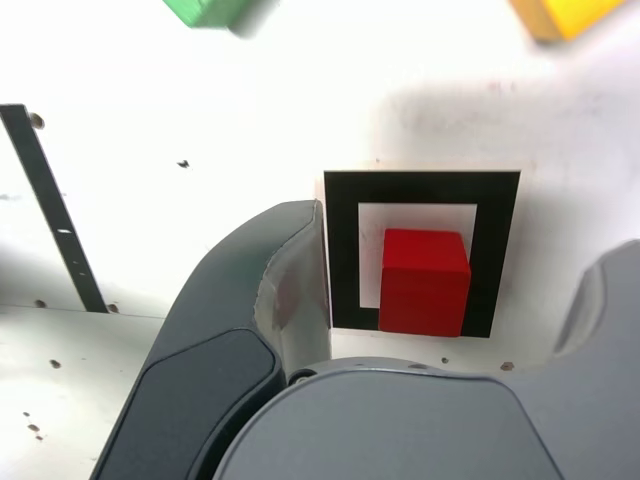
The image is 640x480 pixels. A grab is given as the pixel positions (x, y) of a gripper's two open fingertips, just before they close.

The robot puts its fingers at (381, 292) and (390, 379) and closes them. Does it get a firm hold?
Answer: No

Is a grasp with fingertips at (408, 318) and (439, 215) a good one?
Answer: Yes

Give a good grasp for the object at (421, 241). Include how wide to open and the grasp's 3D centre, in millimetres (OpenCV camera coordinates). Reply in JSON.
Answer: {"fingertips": [[363, 267], [479, 274]], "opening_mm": 62, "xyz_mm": [56, 17, 213]}

